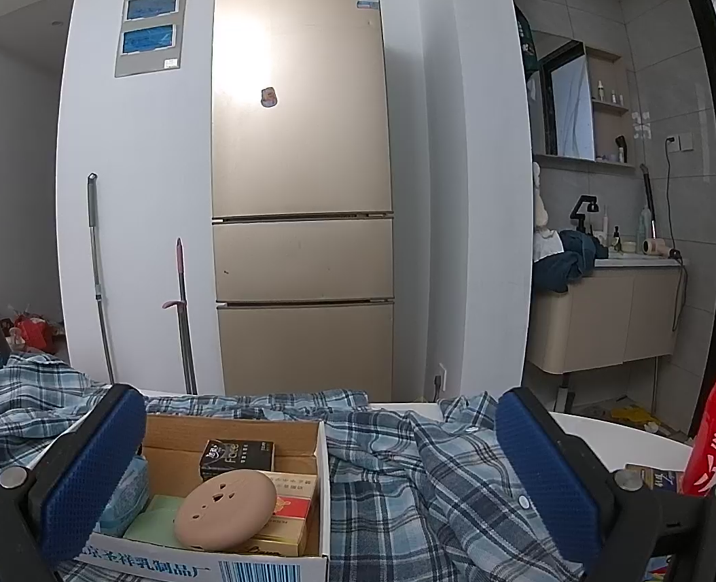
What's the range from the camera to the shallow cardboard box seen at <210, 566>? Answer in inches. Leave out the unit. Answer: 8.0
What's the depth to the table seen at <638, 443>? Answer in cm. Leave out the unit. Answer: 37.0
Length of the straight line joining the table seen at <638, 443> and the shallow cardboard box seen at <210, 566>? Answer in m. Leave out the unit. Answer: 0.437
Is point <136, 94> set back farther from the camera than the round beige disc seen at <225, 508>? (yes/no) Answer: yes
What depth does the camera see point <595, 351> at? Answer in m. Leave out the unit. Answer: 1.413
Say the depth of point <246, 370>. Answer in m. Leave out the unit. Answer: 1.237
